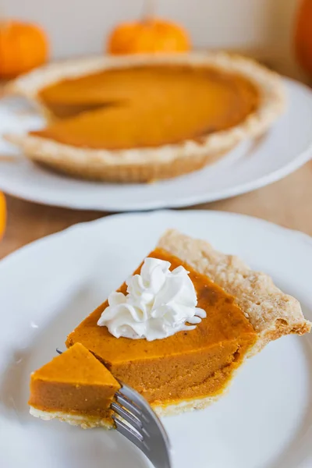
Input: How long is the orange pie filling at (146, 106)?
Output: 21.6 cm.
Input: Estimate the distance between the camera and the small orange pumpkin at (148, 37).
Output: 95.0 cm.
Input: Decide: the small orange pumpkin at (148, 37) or the golden pie crust at (149, 155), larger in actual size.
Output: The golden pie crust.
